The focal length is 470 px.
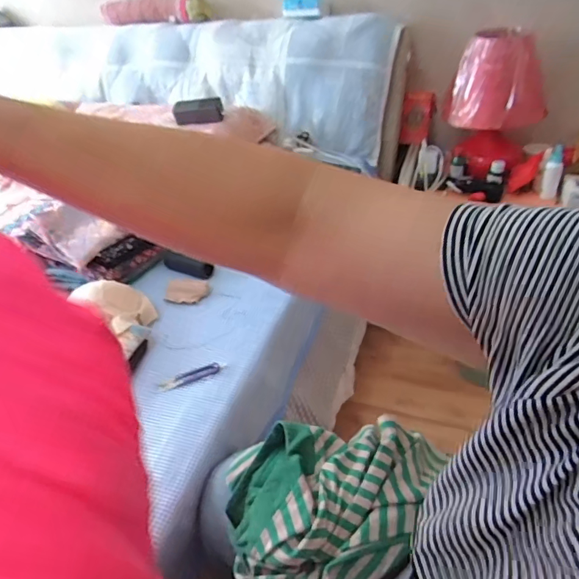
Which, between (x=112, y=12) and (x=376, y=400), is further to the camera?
(x=112, y=12)

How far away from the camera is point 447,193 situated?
4.229 feet

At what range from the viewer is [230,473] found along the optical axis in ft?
1.912

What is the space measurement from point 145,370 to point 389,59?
103.6 cm

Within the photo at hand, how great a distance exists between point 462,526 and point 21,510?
0.879ft

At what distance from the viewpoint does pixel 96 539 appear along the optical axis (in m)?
0.336

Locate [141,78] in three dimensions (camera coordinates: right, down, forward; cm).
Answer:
(-47.0, -66.9, 149.5)

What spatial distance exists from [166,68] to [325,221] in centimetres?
136.7

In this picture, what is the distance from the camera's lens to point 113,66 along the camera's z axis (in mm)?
1502

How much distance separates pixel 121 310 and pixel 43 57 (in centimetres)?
122.0

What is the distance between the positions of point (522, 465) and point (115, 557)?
302 millimetres

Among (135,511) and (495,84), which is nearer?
(135,511)

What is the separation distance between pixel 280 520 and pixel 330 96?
1139 millimetres

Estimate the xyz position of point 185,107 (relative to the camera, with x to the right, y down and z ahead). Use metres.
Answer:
(-0.274, -0.481, 1.246)

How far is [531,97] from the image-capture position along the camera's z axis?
1184mm

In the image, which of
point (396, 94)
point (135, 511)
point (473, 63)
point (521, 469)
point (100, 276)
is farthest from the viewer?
point (396, 94)

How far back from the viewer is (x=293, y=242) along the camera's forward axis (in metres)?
0.300

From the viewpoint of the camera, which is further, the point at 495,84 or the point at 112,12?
the point at 112,12

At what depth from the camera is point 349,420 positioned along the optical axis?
1.231 m

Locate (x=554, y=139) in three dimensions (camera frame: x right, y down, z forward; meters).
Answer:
(0.811, -0.460, 1.428)

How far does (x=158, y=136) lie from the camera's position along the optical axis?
302 millimetres

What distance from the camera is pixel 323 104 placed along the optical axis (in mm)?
1331

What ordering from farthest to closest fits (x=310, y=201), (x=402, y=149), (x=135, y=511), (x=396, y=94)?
(x=402, y=149) → (x=396, y=94) → (x=135, y=511) → (x=310, y=201)
